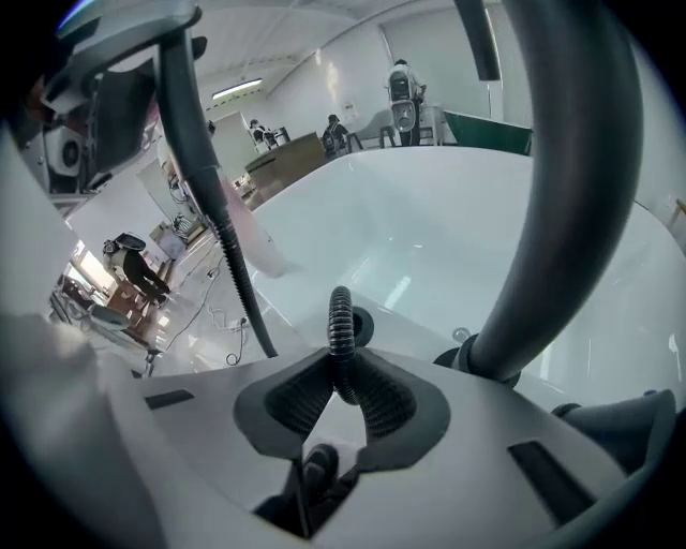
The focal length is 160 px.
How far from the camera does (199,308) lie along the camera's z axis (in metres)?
1.297

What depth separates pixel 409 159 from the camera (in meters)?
0.560

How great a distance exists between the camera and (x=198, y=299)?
1410mm

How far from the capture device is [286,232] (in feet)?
2.083

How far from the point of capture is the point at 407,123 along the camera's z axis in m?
1.660

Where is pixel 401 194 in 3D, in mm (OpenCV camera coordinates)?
(261, -342, 674)

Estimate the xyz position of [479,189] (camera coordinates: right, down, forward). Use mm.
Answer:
(469, -280, 430)

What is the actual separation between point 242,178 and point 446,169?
6.167m

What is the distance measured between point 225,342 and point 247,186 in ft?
17.303

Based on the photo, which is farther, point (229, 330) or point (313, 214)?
point (229, 330)

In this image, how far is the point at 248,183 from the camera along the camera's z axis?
4.436 meters

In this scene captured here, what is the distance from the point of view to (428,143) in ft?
6.805

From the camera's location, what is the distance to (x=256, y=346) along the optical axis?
0.844 meters

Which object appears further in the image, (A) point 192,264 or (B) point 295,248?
(A) point 192,264

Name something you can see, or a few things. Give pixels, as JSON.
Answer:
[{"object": "black corrugated hose", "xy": [341, 321]}]

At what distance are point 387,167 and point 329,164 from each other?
0.274 m

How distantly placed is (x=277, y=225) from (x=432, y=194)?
63.8cm

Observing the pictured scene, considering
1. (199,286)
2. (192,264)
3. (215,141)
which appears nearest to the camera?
(199,286)
